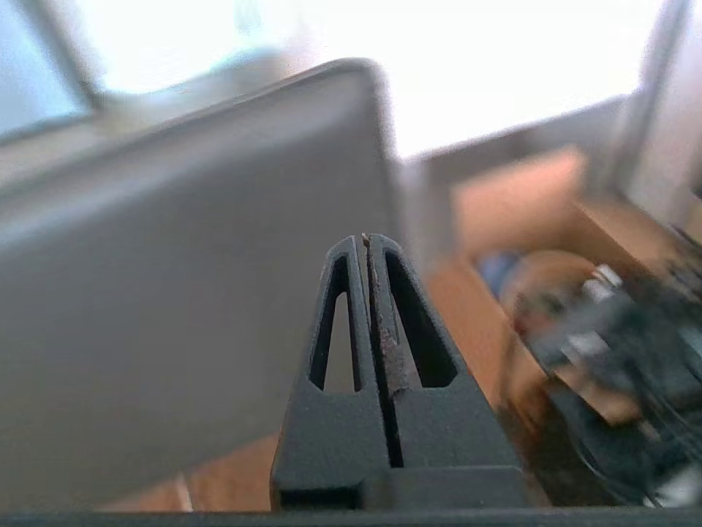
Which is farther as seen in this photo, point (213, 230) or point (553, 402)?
point (553, 402)

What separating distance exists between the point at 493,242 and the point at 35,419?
2.768 ft

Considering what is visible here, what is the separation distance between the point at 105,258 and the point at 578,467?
608 mm

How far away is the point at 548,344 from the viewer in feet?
2.469

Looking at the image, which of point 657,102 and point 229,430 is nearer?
point 229,430

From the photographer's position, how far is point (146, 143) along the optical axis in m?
0.186

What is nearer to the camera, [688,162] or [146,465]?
[146,465]

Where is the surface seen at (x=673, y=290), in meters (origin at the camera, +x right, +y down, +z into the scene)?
(0.431, 0.036, 0.640)

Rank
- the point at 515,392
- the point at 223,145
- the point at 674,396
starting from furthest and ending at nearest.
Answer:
the point at 515,392 > the point at 674,396 > the point at 223,145

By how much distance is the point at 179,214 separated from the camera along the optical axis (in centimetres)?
20.1

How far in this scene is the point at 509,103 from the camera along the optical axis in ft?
2.499

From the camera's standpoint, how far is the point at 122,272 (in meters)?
0.207

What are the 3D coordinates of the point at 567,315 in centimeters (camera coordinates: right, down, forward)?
(35.0, 8.5, 77.0)

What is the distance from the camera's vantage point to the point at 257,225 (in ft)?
0.728

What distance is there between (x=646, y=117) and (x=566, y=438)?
0.587 m

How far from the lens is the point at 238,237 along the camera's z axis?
0.728 feet

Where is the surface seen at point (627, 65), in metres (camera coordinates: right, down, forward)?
(0.459, -0.328, 0.791)

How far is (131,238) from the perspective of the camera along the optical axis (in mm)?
198

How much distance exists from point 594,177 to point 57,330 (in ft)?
3.185

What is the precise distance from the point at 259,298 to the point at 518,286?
712 mm

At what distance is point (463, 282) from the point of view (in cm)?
84.8

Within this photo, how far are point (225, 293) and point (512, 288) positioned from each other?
2.368 ft

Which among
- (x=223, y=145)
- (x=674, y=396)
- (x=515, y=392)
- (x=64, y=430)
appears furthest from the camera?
(x=515, y=392)
